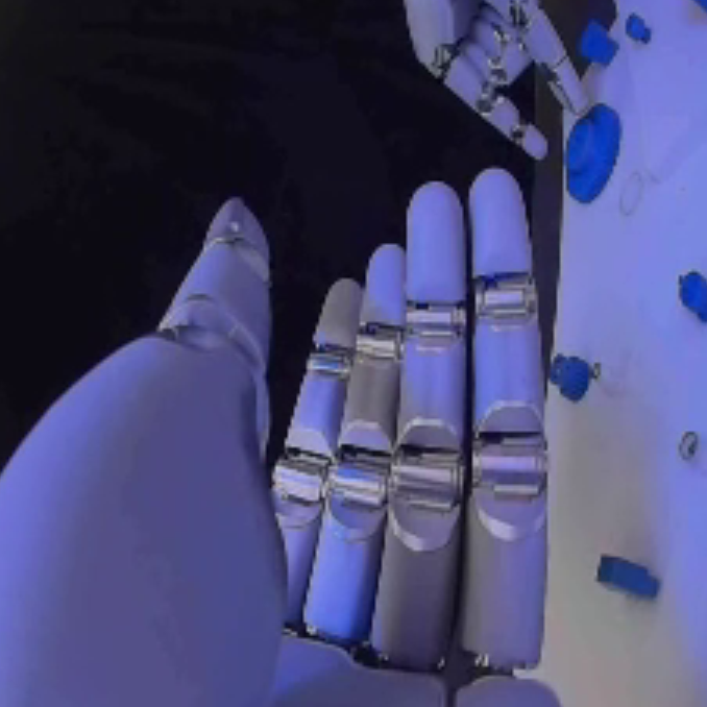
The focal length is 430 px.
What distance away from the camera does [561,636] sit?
203 mm

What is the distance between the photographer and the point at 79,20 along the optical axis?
0.694m

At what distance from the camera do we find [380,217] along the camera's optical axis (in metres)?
0.644

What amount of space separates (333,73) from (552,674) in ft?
2.440

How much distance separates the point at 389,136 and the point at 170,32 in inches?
17.87

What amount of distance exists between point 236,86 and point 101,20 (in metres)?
0.369

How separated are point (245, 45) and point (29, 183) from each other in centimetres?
44.9

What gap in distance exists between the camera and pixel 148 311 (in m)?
0.562

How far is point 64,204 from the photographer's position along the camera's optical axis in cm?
58.4

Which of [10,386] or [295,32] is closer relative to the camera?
[10,386]

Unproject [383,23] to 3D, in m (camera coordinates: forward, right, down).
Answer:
(0.757, 0.086, -0.507)

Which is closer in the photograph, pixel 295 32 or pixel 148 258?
pixel 148 258

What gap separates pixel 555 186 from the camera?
0.368 m

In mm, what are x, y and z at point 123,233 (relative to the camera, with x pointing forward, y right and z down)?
(585, -347, -157)

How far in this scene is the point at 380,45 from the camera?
740 mm

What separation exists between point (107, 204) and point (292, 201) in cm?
30.0

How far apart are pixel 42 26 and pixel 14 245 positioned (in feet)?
1.622

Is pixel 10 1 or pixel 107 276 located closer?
pixel 107 276

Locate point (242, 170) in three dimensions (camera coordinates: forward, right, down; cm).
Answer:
(63.5, -16.5, -23.3)

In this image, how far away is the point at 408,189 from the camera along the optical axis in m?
0.668

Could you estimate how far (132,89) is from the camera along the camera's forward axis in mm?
655
